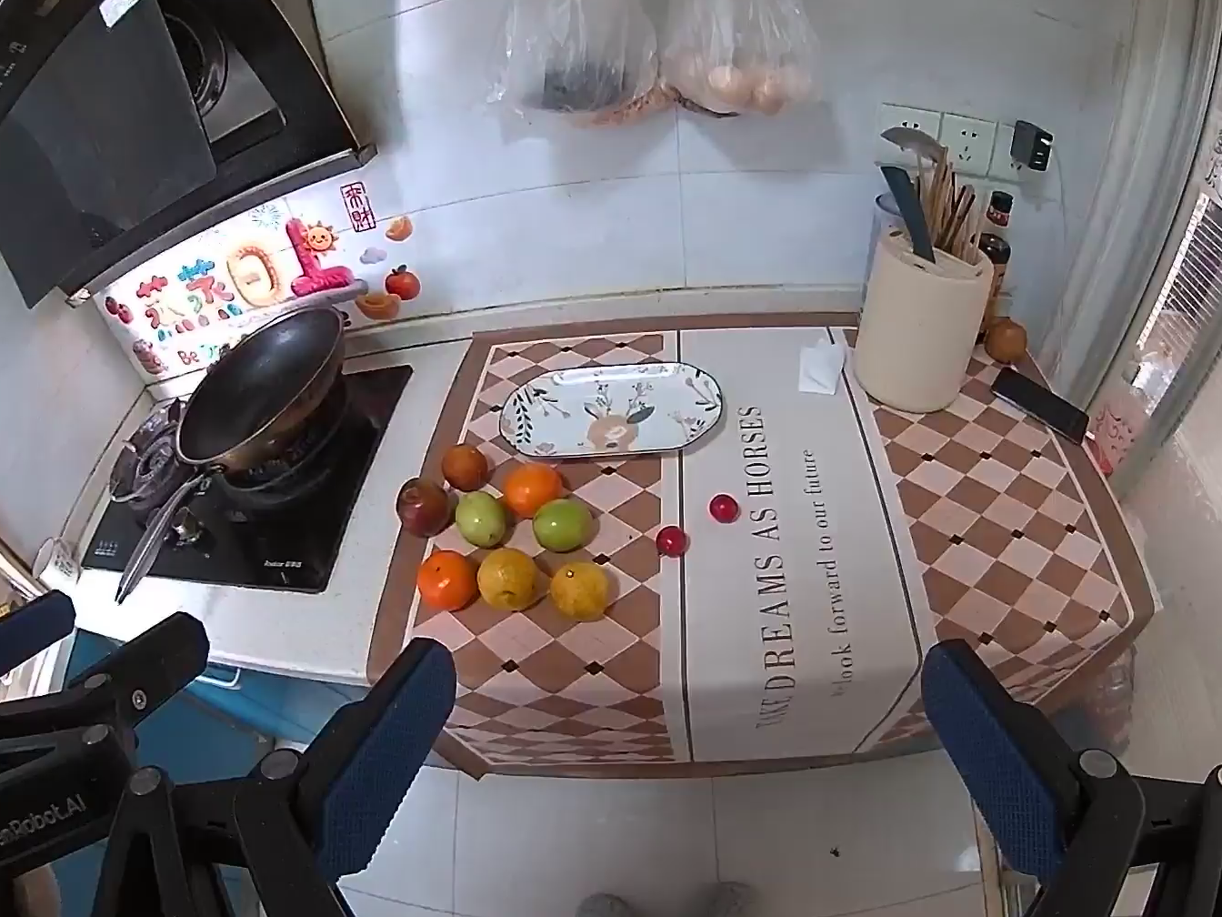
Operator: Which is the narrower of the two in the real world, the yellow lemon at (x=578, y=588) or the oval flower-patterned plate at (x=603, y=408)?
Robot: yellow lemon
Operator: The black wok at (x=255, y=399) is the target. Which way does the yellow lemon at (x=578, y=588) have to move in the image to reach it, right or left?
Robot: left
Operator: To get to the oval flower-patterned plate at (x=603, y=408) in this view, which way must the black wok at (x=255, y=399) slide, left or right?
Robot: right
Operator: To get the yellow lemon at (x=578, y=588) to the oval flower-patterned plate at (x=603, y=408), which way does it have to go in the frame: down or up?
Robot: up
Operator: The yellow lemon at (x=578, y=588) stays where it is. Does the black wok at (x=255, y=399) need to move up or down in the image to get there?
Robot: down
